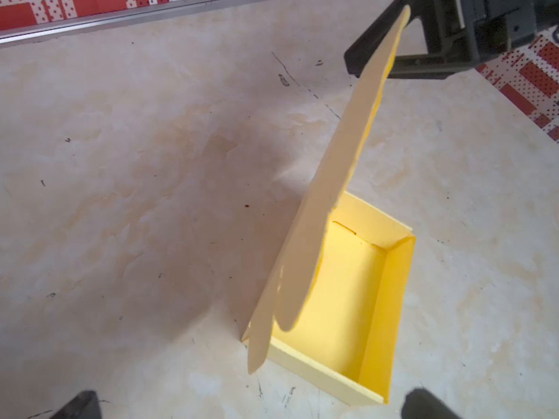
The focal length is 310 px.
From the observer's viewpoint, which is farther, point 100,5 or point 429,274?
point 100,5

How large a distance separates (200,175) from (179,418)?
0.197 m

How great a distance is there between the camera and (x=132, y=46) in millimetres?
368

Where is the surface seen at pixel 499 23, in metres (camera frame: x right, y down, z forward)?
(0.126, -0.099, 0.200)

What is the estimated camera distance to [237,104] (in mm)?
375

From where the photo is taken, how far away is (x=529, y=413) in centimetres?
29.4

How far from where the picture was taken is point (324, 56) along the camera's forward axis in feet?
1.572

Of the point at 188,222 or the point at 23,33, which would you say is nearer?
the point at 188,222

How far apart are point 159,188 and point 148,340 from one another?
129 mm

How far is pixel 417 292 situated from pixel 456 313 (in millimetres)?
43

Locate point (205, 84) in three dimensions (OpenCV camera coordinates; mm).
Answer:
(-89, -138, 376)

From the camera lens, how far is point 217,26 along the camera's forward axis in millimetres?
436

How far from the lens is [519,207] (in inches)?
17.33

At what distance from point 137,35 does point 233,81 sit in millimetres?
126

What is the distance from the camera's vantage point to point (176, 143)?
31.9cm

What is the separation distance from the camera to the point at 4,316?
0.655ft

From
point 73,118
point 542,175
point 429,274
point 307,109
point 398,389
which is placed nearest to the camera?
point 398,389

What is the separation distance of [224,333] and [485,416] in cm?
23.8

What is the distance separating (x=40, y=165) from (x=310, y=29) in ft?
1.359

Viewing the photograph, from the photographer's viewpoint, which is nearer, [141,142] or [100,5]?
[141,142]

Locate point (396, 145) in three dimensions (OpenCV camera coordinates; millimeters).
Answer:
(148, -76, 427)

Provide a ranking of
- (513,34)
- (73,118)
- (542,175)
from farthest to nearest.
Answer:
(542,175), (73,118), (513,34)

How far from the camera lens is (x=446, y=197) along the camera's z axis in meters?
0.405
